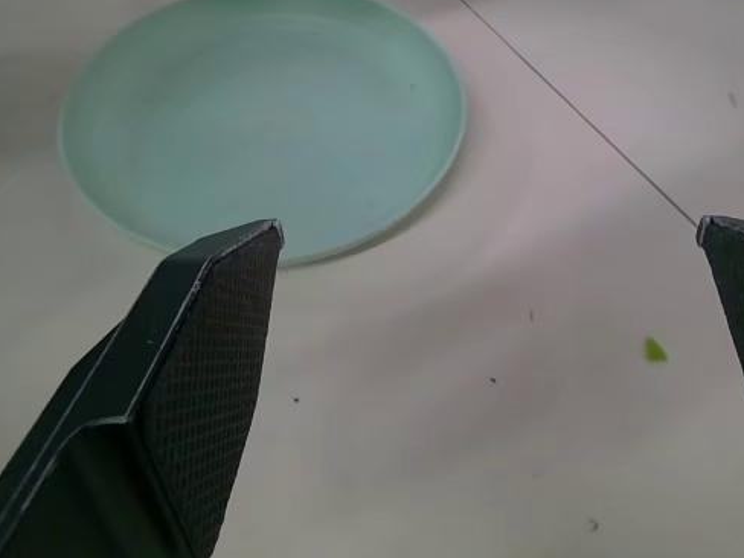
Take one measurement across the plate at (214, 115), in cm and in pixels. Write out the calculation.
Physical size ≈ 19.3 cm
Edge pixels: (67, 99), (459, 142)
Size in pixels = √((459 − 67)² + (142 − 99)²) = 394 px
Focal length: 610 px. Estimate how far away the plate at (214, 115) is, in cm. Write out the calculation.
Distance = focal length × physical size ÷ size in pixels = 610 × 19.3 ÷ 394 = 29.9 cm
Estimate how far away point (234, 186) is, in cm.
28.6
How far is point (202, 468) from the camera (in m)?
0.07
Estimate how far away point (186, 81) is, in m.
0.33
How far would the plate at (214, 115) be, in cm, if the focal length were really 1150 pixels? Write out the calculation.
Distance = focal length × physical size ÷ size in pixels = 1150 × 19.3 ÷ 394 = 56.3 cm
